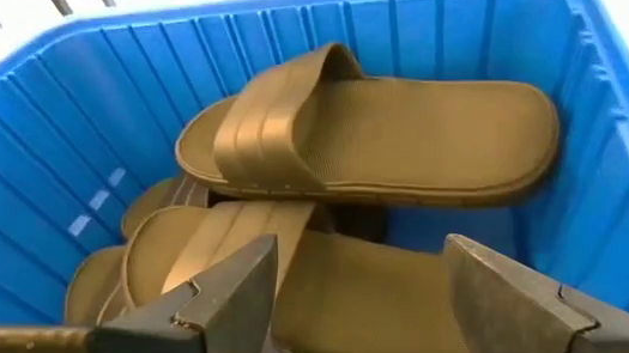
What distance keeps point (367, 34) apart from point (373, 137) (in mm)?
86

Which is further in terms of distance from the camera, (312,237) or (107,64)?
(107,64)

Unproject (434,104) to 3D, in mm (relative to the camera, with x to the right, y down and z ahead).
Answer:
(78, -47, 250)

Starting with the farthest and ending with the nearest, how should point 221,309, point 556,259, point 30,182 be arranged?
point 30,182
point 556,259
point 221,309

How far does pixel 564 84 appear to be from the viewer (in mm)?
222

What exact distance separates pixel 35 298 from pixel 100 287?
5.1 cm

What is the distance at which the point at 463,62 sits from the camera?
279 mm

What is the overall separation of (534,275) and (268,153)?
0.171 m

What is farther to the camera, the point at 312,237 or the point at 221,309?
the point at 312,237

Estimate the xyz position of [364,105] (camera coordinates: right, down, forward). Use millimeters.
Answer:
(34, -48, 263)

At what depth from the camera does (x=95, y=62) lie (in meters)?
0.356

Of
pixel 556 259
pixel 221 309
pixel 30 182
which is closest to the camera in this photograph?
pixel 221 309

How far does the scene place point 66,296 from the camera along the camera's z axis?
34.8 cm

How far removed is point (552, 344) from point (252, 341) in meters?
0.057

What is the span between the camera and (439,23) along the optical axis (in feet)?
0.872

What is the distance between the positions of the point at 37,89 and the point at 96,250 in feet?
0.506

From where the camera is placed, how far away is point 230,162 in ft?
0.813

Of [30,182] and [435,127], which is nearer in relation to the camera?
[435,127]

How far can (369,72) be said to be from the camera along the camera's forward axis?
0.297 meters

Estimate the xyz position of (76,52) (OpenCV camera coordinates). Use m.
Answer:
(-0.210, -0.110, 0.349)

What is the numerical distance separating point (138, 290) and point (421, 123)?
0.218 metres

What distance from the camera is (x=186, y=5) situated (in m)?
0.308

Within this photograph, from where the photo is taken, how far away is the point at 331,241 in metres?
0.245
